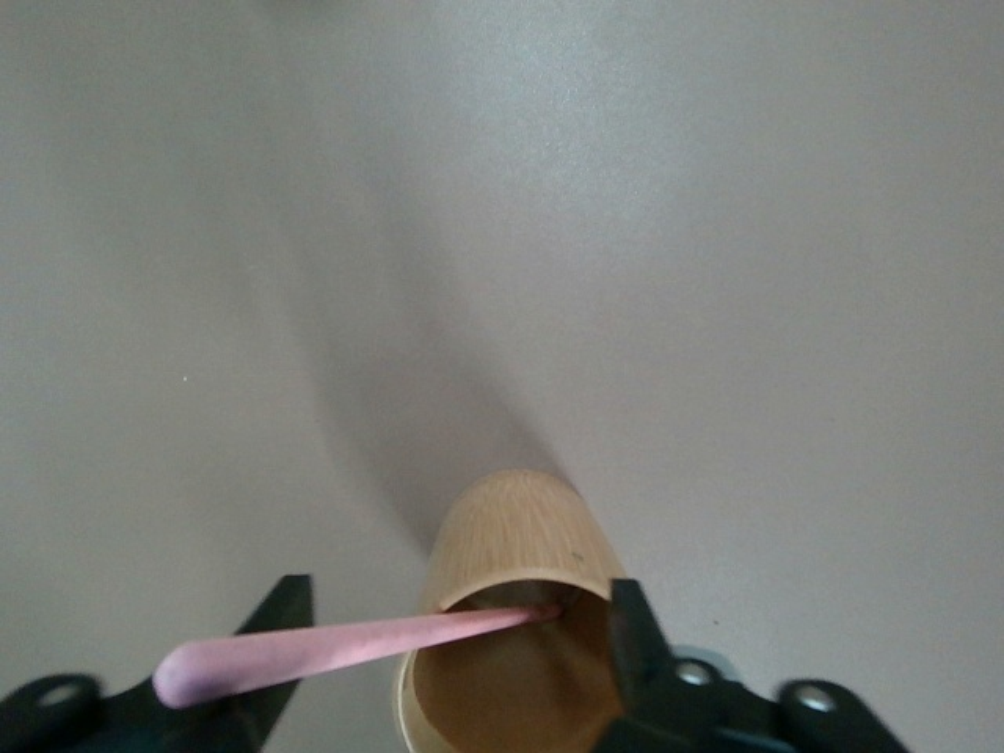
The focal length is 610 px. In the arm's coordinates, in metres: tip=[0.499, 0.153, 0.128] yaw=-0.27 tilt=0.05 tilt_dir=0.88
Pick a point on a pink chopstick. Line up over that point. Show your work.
Pink chopstick: at (217, 667)
Spot straight below the gripper: (468, 571)
Offset right in the picture: about -0.038 m
Offset up in the picture: about 0.017 m, after correcting for the viewing angle (in raw pixels, the point is below the landing spot)
Picture right, in the arm's axes = (cos(yaw), sin(yaw)) = (cos(-0.27), sin(-0.27)) = (0.964, -0.267)
Picture up, in the arm's axes = (-sin(yaw), cos(yaw)) = (0.267, 0.964)
Move = offset right * picture right + offset up * picture up = -0.038 * (0.964, -0.267) + 0.017 * (0.267, 0.964) = (-0.032, 0.027) m
Goal = tip + move = (0.499, 0.153) + (-0.032, 0.027) = (0.467, 0.180) m
Length of the move = sqrt((-0.032)^2 + 0.027^2) = 0.042 m
Lined up already (within 0.02 m)? 0.042 >= 0.02, so no
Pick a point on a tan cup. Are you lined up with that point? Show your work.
Tan cup: at (527, 689)
Spot straight below the gripper: (468, 571)
Offset right in the picture: about 0.019 m
Offset up in the picture: about -0.066 m
Picture right, in the arm's axes = (cos(yaw), sin(yaw)) = (cos(-0.27), sin(-0.27)) = (0.964, -0.267)
Picture up, in the arm's axes = (-sin(yaw), cos(yaw)) = (0.267, 0.964)
Move = offset right * picture right + offset up * picture up = 0.019 * (0.964, -0.267) + (-0.066) * (0.267, 0.964) = (0.001, -0.069) m
Goal = tip + move = (0.499, 0.153) + (0.001, -0.069) = (0.500, 0.084) m
Length of the move = sqrt(0.001^2 + (-0.069)^2) = 0.069 m
Lined up (within 0.02 m)? 0.069 >= 0.02, so no
